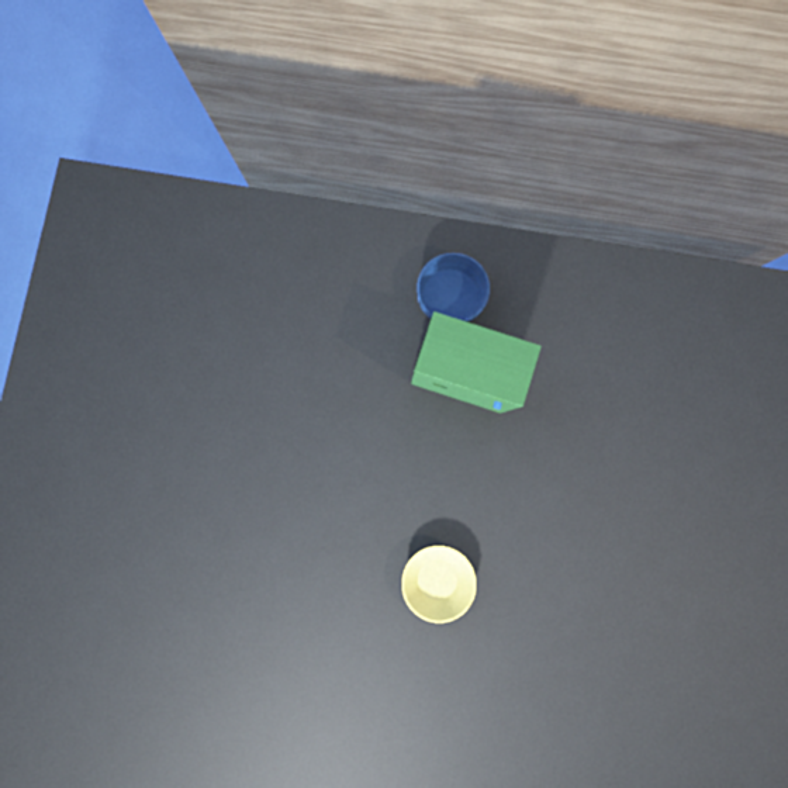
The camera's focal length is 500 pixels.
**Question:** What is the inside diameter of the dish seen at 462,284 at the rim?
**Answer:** 8.0 cm

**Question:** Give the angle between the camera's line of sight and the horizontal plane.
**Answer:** 84°

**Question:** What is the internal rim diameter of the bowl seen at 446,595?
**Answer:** 7.9 cm

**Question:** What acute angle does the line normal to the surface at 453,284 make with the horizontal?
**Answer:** 90°

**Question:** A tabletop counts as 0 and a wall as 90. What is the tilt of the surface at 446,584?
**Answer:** 1°

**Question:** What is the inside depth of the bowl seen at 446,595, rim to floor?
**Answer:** 2.0 cm

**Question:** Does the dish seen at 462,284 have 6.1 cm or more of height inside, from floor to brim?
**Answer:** No

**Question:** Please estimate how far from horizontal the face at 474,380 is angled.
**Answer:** 1°

